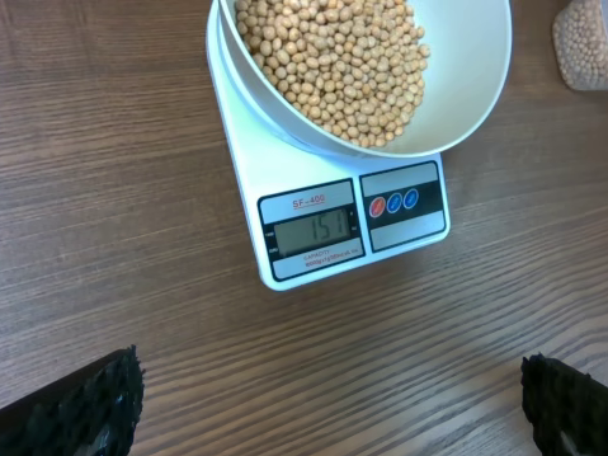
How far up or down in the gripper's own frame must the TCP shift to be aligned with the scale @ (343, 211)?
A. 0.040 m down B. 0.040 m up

A

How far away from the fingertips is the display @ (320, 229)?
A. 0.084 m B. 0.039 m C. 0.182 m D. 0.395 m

C

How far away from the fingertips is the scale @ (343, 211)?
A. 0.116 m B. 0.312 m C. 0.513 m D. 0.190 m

D

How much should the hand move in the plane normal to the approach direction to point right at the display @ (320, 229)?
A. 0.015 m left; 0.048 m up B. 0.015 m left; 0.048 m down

B

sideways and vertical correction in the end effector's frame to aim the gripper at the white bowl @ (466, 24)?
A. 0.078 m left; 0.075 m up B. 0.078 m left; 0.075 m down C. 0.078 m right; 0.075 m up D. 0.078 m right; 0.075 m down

C

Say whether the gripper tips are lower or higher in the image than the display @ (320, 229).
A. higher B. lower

B

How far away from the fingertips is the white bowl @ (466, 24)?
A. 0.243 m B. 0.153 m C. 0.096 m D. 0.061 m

A

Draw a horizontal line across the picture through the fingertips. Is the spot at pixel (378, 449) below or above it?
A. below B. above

A

